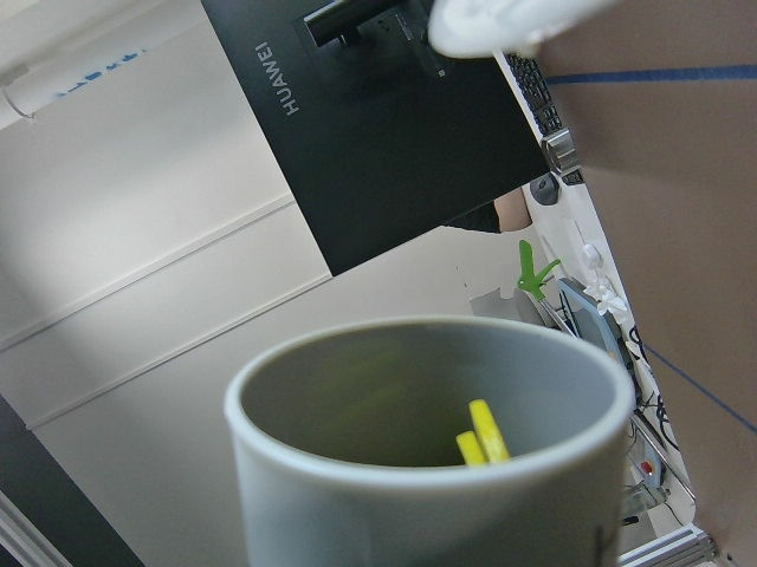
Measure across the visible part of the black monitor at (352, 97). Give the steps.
Actual span ≈ 25.2 cm
Edges: (267, 138), (441, 55)
Apparent span = √((441 − 267)² + (138 − 55)²) = 193 px
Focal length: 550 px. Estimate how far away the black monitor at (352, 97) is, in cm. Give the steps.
Depth = focal length × actual span ÷ apparent span = 550 × 25.2 ÷ 193 = 71.8 cm
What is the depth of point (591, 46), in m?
0.527
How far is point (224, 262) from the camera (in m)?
2.648
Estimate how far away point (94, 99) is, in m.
2.412
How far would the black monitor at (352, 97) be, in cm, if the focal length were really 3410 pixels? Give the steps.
Depth = focal length × actual span ÷ apparent span = 3410 × 25.2 ÷ 193 = 445.2 cm
